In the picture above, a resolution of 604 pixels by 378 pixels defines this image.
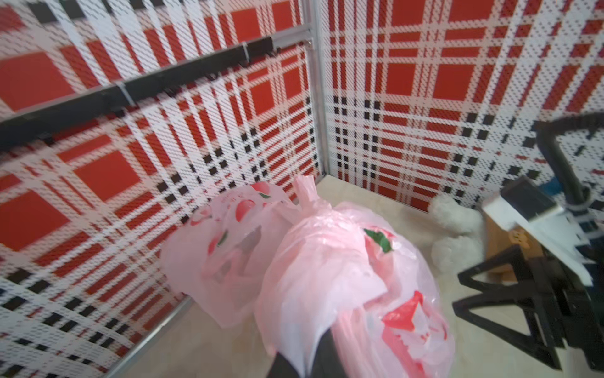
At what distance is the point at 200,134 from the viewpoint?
452mm

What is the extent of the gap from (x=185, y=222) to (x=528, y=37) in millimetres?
737

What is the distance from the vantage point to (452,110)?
47.4cm

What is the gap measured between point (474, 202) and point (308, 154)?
497 millimetres

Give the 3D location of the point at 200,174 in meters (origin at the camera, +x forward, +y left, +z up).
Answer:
(0.487, 0.237, 0.026)

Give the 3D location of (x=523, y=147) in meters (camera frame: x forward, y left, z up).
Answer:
(0.436, -0.454, 0.076)

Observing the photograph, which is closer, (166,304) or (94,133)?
(94,133)

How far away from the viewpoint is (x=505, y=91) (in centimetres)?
40.2

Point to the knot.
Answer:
(307, 193)

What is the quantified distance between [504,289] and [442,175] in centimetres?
42.2

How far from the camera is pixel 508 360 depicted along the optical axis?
0.373 metres

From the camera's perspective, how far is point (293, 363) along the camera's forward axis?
0.202ft

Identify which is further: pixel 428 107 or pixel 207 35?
pixel 428 107

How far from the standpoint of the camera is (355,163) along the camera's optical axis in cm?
74.4

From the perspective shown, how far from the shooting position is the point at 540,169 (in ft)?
1.435

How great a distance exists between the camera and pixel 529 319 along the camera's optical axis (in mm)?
201

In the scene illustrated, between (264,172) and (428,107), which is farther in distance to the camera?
(264,172)

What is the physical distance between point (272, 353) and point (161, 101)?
43.4 cm

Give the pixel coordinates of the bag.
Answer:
[343,277]
